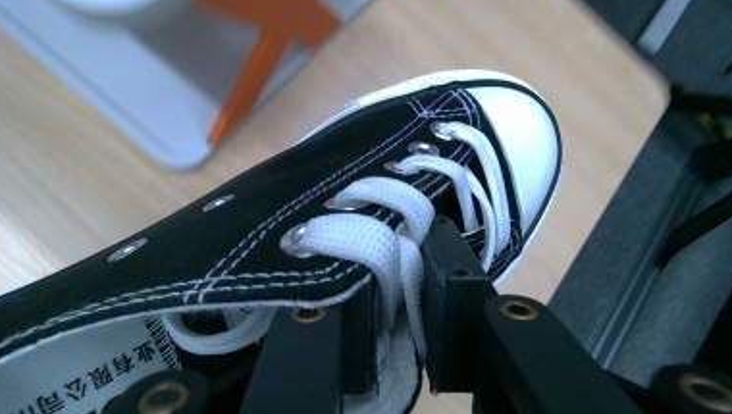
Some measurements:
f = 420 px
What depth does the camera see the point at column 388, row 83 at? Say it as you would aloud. fourteen inches
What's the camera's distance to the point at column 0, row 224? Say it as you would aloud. ten inches
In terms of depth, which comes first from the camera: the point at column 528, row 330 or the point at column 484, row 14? the point at column 528, row 330
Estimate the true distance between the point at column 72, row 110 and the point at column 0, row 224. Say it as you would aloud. three inches
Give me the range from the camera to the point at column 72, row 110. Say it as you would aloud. eleven inches
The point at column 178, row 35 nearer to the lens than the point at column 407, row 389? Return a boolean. false
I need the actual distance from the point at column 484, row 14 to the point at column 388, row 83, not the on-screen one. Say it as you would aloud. five inches
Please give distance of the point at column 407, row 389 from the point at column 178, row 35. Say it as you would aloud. twelve inches
